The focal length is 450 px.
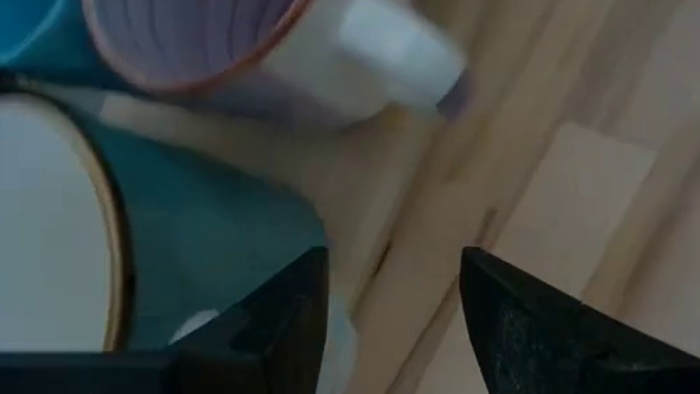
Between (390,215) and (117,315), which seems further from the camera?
(390,215)

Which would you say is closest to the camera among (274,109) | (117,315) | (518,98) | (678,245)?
(117,315)

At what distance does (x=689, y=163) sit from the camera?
0.616ft

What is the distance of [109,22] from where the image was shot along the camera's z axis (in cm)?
12.5

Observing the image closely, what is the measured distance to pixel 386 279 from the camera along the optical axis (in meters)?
0.239

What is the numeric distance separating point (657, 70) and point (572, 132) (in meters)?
0.044

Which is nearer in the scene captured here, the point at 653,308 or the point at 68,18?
the point at 68,18

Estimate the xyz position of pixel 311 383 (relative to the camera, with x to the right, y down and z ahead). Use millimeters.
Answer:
(-7, 36, 87)

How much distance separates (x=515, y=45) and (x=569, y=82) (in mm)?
32

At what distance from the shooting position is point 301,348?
0.077 meters

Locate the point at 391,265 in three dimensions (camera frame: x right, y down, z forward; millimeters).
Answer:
(22, 36, 238)

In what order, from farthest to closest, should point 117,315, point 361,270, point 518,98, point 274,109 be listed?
point 361,270
point 518,98
point 274,109
point 117,315

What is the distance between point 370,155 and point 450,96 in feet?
0.435

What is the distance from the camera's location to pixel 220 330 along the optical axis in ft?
0.218

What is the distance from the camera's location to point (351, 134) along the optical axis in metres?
0.252

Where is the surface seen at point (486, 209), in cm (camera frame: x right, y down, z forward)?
(6.7, 0.6, 22.1)

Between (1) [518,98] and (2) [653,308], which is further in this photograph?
(1) [518,98]

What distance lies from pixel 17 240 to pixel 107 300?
0.102ft

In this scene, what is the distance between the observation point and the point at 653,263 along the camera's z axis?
19.1 cm

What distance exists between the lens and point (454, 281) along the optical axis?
0.737 ft

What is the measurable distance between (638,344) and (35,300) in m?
0.118

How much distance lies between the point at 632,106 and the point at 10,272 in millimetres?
233

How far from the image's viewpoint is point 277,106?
12.9 centimetres
